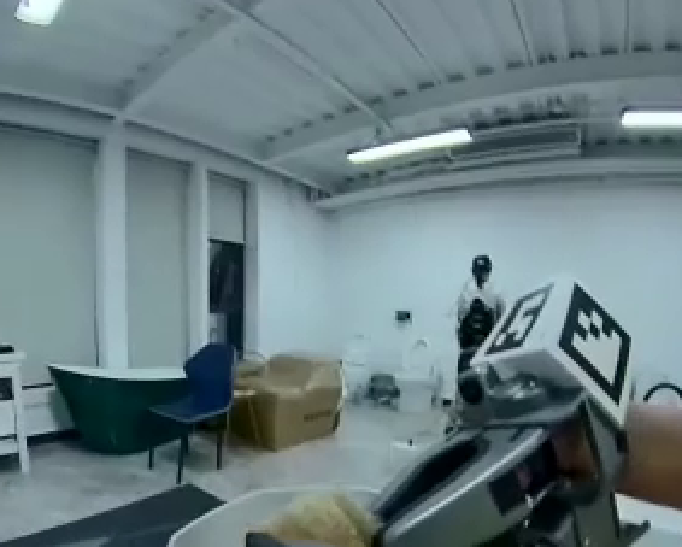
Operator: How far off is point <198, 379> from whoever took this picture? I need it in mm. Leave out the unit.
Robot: 2202
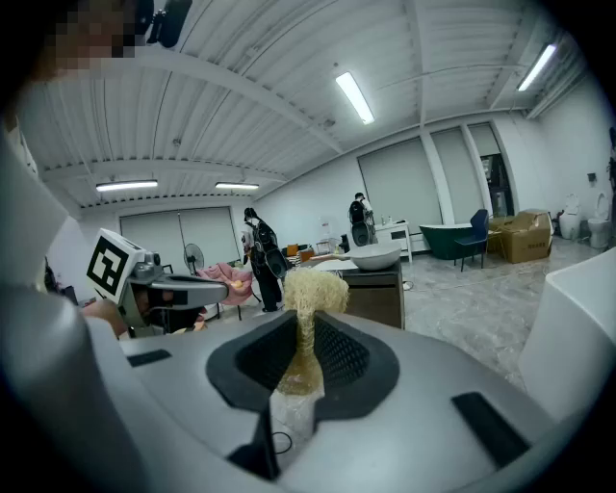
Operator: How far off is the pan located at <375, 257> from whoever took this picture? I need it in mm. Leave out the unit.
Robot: 644
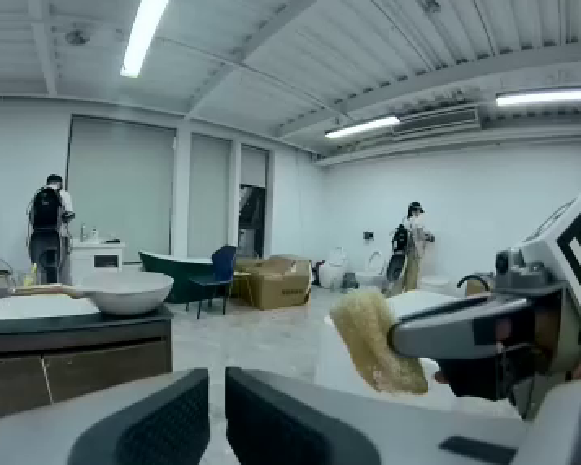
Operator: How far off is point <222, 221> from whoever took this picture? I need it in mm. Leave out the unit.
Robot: 4047
